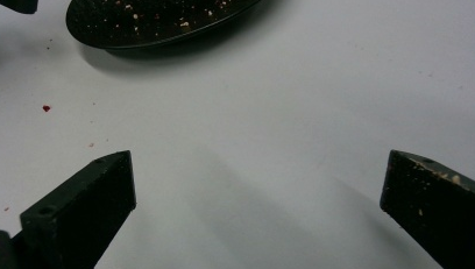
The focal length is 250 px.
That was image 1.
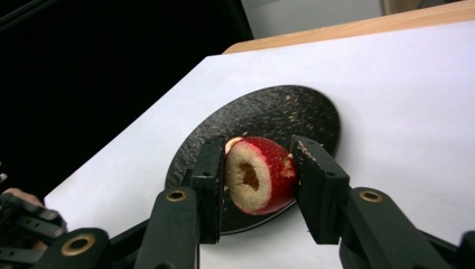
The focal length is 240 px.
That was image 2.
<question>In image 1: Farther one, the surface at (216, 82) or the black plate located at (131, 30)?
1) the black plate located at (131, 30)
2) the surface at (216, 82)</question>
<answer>1)</answer>
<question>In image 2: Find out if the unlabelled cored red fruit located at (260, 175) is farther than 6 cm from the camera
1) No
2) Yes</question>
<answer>2)</answer>
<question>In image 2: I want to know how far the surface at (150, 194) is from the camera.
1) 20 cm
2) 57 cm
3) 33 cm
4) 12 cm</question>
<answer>3)</answer>
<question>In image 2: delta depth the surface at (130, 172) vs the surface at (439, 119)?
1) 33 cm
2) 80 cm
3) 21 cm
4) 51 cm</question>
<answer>3)</answer>
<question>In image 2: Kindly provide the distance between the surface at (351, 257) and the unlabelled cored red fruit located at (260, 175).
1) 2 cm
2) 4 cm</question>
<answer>2)</answer>
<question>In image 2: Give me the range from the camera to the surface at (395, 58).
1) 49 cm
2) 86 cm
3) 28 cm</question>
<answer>3)</answer>
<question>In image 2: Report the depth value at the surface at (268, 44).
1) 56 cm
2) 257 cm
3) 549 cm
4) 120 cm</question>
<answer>1)</answer>
